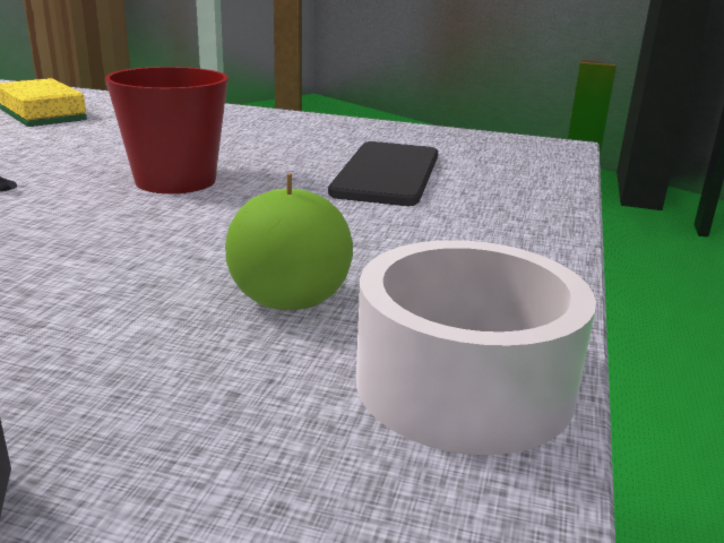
depth reading for the phone near (386, 174): 553 mm
depth reading for the spot at (190, 160): 509 mm
depth reading for the cup near (170, 125): 489 mm
